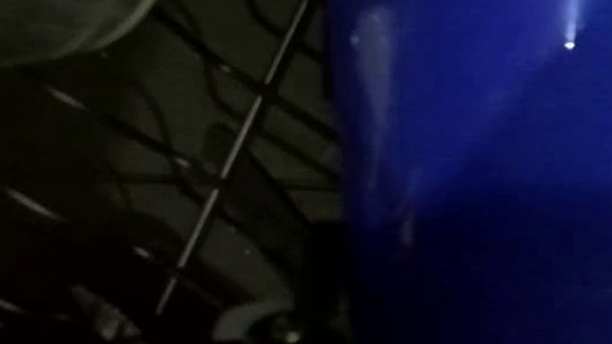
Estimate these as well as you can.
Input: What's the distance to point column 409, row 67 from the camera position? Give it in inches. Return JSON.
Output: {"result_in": 4.4}
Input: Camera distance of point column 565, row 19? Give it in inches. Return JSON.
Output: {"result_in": 3.9}
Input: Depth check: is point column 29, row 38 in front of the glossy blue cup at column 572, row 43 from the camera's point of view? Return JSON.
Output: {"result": false}
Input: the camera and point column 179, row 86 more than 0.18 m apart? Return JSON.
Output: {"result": true}
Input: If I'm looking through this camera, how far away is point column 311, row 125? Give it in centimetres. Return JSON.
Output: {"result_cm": 22.2}
